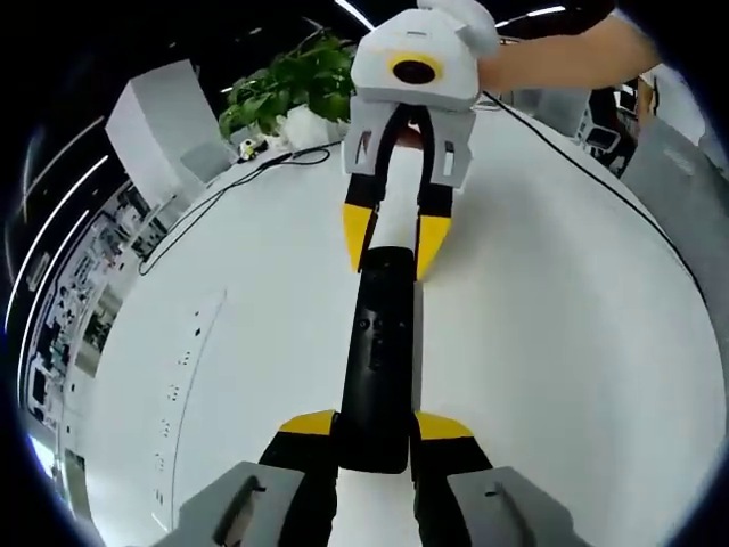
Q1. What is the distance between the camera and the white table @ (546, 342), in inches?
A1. 5.1

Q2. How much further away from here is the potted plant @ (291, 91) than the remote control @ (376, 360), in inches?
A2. 8.1

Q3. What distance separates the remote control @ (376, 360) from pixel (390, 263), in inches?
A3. 3.4

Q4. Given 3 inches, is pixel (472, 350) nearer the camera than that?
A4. nope

